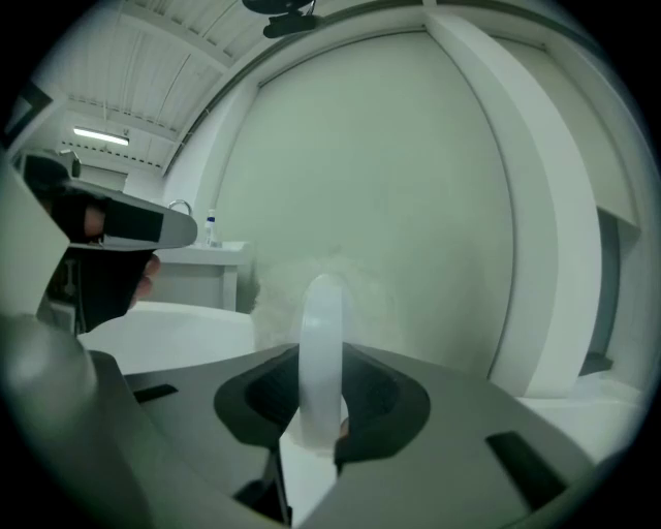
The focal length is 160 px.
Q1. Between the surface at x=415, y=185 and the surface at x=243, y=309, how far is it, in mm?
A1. 885mm

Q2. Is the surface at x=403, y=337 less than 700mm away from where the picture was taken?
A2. Yes

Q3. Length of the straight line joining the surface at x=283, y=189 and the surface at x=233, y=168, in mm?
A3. 618mm

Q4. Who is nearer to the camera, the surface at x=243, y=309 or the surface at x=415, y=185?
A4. The surface at x=415, y=185

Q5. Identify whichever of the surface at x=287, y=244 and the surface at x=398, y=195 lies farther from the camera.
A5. The surface at x=287, y=244

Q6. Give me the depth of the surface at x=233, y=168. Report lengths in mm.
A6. 895mm

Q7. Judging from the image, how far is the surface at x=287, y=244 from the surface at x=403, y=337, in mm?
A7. 520mm

